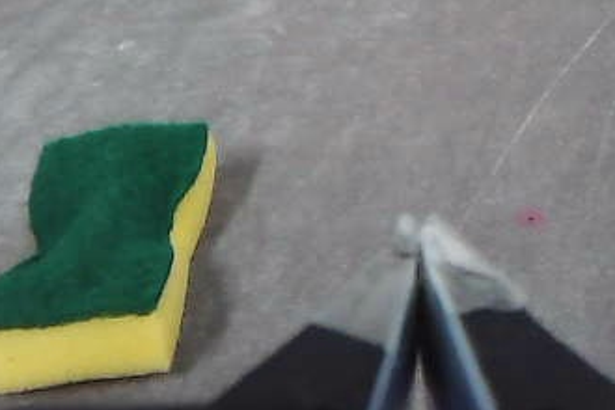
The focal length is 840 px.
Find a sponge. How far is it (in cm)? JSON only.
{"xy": [90, 308], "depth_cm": 26.2}
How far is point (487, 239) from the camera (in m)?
0.305
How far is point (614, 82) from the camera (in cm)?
37.5
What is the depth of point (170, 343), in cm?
27.6
